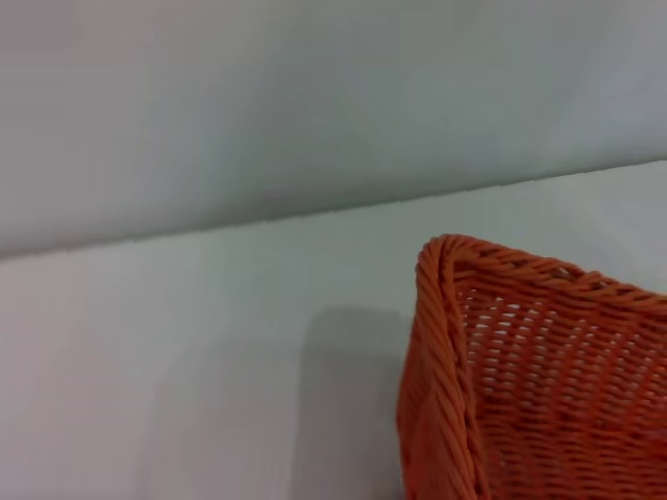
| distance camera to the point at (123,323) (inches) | 16 |
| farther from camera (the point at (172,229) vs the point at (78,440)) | point at (172,229) |
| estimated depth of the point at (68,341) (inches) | 15 |
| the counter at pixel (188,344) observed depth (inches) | 15 |
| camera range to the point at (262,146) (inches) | 18 |
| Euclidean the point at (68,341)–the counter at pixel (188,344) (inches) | 3 |
